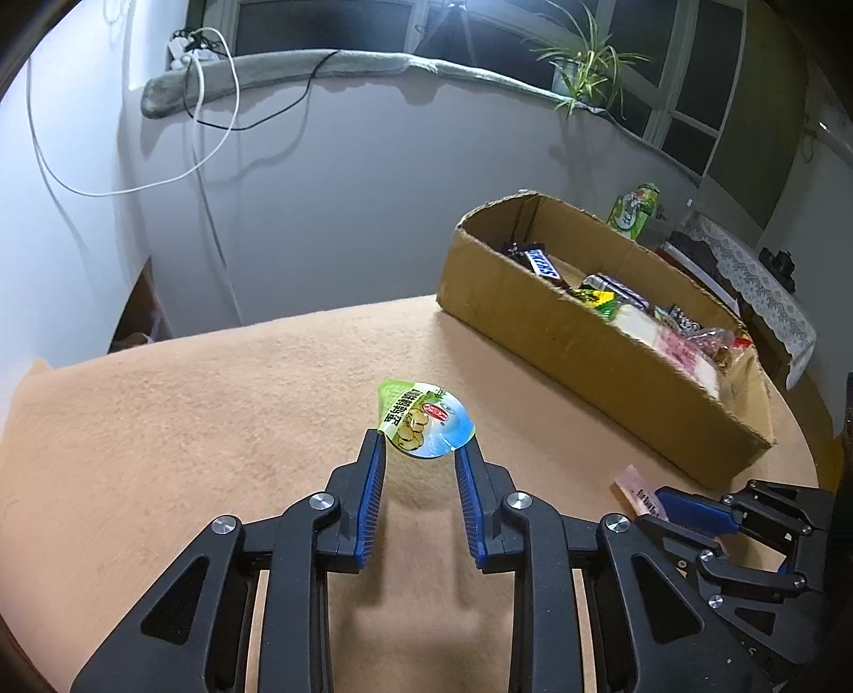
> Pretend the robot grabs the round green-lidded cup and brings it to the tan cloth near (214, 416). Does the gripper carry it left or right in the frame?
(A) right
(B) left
B
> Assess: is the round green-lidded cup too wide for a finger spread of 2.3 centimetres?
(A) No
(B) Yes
B
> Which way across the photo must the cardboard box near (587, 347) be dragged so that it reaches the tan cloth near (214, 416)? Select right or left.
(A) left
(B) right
A
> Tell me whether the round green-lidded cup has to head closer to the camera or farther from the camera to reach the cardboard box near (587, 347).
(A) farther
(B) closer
A
